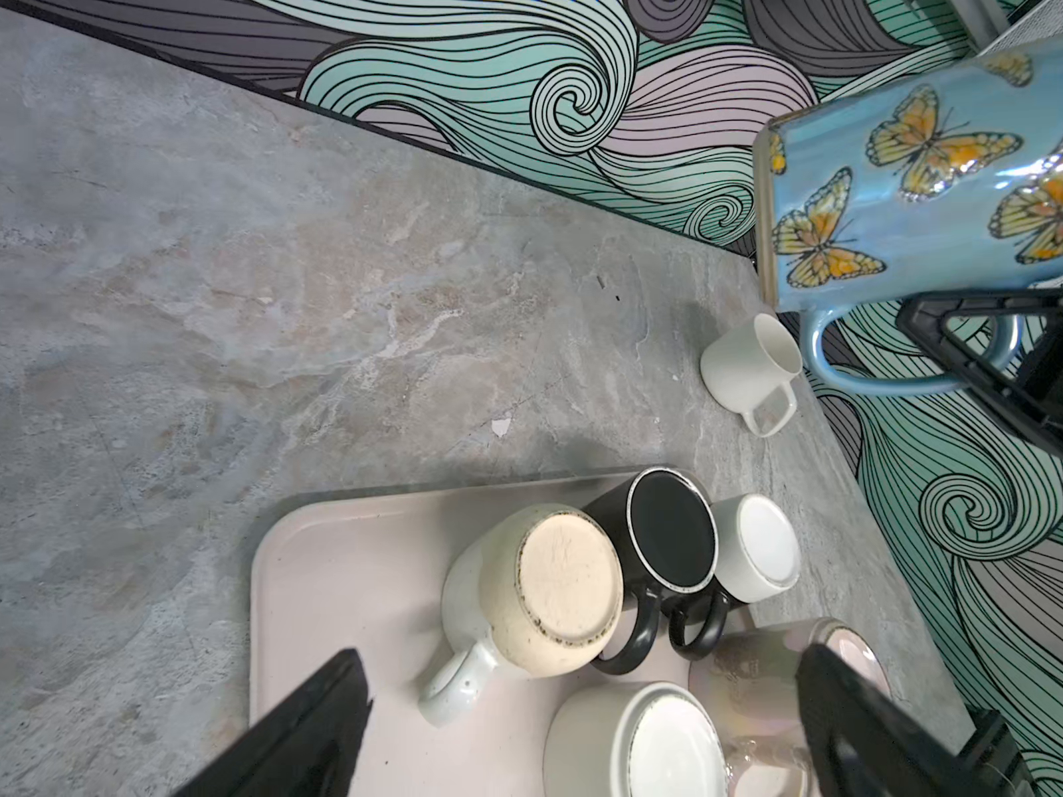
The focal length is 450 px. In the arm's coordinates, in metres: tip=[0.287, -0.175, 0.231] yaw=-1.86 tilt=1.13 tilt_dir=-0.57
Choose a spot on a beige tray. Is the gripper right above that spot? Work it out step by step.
Beige tray: pixel (337, 552)
Spot straight below the gripper: (379, 711)
Gap right in the picture ≈ -0.042 m
Gap up in the picture ≈ 0.077 m
Picture right, in the arm's axes = (cos(yaw), sin(yaw)) = (cos(-1.86), sin(-1.86)) = (-0.285, -0.958)
Picture up, in the arm's axes = (-sin(yaw), cos(yaw)) = (0.958, -0.285)
Move = gap right × picture right + gap up × picture up = -0.042 × (-0.285, -0.958) + 0.077 × (0.958, -0.285) = (0.086, 0.018) m
Goal = tip + move = (0.287, -0.175) + (0.086, 0.018) = (0.373, -0.157) m
Distance to move = √(0.086² + 0.018²) = 0.088 m
Lined up (within 0.02 m)? 0.088 ≥ 0.02, so no
